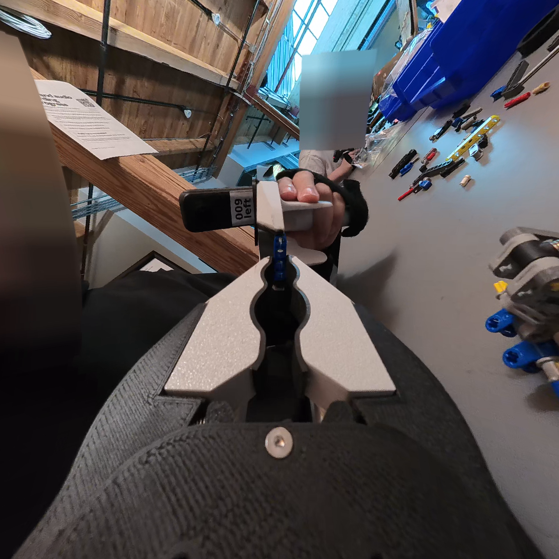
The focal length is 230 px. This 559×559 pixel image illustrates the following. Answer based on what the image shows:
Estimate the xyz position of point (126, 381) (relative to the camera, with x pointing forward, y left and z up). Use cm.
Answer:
(6.5, 4.3, -2.8)

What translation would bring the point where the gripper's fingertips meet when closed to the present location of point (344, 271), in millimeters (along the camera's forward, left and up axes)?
(229, -105, -1)

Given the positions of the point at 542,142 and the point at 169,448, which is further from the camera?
the point at 542,142

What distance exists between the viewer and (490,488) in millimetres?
47

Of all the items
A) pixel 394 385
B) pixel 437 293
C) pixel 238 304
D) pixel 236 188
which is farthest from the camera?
pixel 236 188

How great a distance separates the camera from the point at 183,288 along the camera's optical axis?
1.292ft

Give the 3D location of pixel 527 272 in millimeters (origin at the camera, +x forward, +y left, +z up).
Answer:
(67, -71, 2)

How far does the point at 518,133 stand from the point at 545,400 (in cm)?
23.6

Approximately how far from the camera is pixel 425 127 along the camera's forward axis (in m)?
0.501

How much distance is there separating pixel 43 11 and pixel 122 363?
9.739 feet

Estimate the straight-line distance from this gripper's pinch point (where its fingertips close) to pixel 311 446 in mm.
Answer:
115

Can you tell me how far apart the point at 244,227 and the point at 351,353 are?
37.65 inches

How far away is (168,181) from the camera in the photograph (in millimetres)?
914

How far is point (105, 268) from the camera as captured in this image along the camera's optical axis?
144.25 inches

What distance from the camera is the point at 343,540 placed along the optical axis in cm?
3.8

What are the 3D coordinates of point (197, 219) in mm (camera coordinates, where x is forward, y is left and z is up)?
(259, 91, 66)

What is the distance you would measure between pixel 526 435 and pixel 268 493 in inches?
4.22

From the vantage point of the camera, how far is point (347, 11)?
4.766 m

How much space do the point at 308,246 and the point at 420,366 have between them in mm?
186

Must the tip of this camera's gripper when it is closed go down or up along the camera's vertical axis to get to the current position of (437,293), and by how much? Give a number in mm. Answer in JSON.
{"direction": "down", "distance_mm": 25}

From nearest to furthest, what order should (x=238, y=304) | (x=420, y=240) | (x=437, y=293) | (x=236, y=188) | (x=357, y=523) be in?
(x=357, y=523), (x=238, y=304), (x=437, y=293), (x=420, y=240), (x=236, y=188)

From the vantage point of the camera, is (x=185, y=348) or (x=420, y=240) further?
(x=420, y=240)

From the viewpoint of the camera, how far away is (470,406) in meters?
0.110

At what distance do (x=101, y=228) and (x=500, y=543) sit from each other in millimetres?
4371

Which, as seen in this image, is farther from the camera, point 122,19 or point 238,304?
point 122,19

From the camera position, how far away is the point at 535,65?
0.256 meters

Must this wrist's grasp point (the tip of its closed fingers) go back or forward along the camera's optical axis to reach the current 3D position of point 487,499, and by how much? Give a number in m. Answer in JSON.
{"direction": "back", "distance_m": 0.107}
